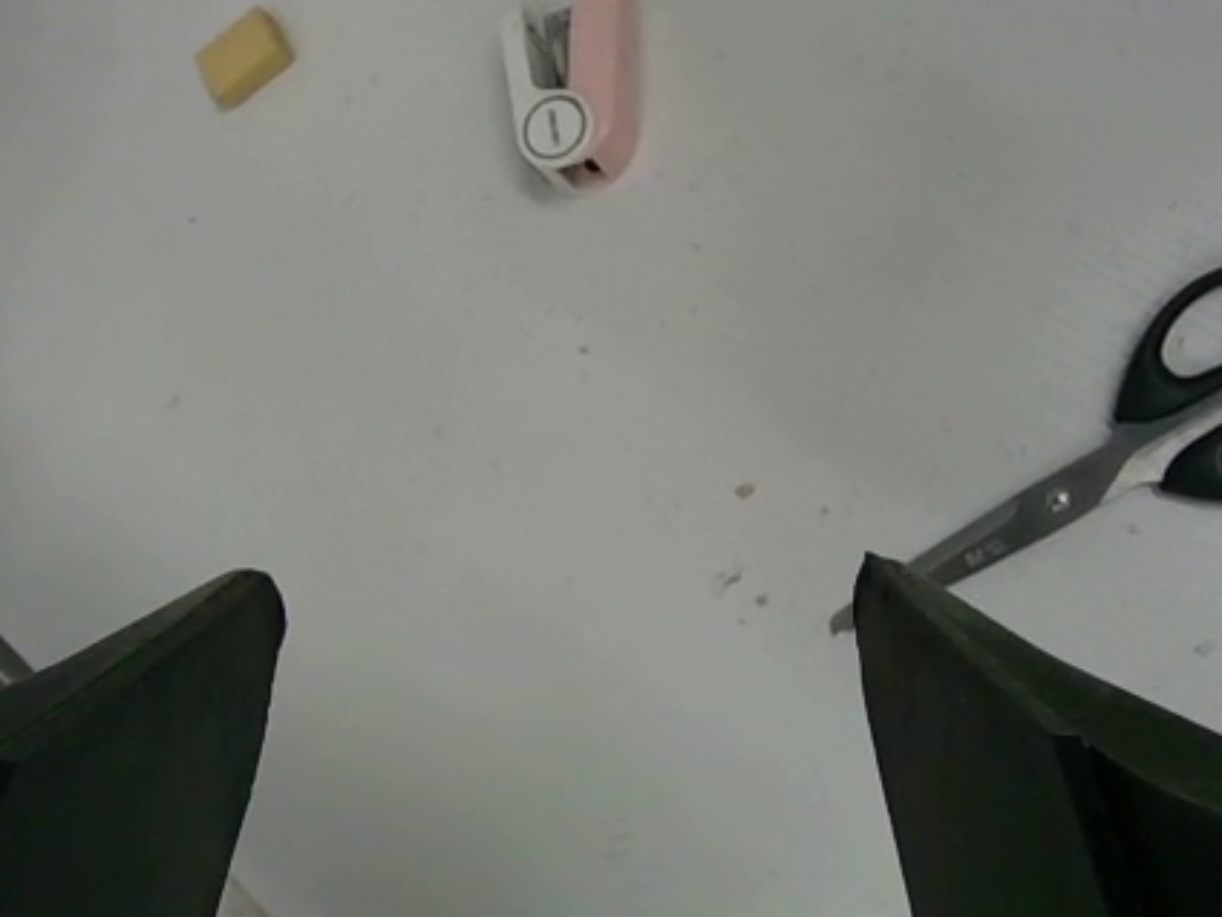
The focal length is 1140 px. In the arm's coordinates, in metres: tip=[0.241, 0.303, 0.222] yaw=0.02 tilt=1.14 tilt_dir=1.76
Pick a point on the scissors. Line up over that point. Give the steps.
Scissors: at (1180, 428)
Spot straight below the gripper: (825, 654)
Offset right in the image ≈ 0.099 m
Offset up in the image ≈ 0.056 m
Image right, in the arm's axes = (cos(yaw), sin(yaw)) = (cos(0.02), sin(0.02)) = (1.000, 0.020)
Image up, in the arm's axes = (-sin(yaw), cos(yaw)) = (-0.020, 1.000)
Move = offset right × image right + offset up × image up = 0.099 × (1.000, 0.020) + 0.056 × (-0.020, 1.000) = (0.098, 0.058) m
Target = tip + move = (0.241, 0.303) + (0.098, 0.058) = (0.339, 0.361) m
Distance to move = √(0.098² + 0.058²) = 0.114 m
Lined up already (within 0.02 m)? 0.114 ≥ 0.02, so no
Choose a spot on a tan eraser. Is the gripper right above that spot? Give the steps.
Tan eraser: at (249, 53)
Spot straight below the gripper: (825, 654)
Offset right in the image ≈ -0.196 m
Offset up in the image ≈ 0.224 m
Image right, in the arm's axes = (cos(yaw), sin(yaw)) = (cos(0.02), sin(0.02)) = (1.000, 0.020)
Image up, in the arm's axes = (-sin(yaw), cos(yaw)) = (-0.020, 1.000)
Move = offset right × image right + offset up × image up = -0.196 × (1.000, 0.020) + 0.224 × (-0.020, 1.000) = (-0.200, 0.220) m
Target = tip + move = (0.241, 0.303) + (-0.200, 0.220) = (0.041, 0.523) m
Distance to move = √((-0.200)² + 0.220²) = 0.297 m
Lined up (within 0.02 m)? 0.297 ≥ 0.02, so no
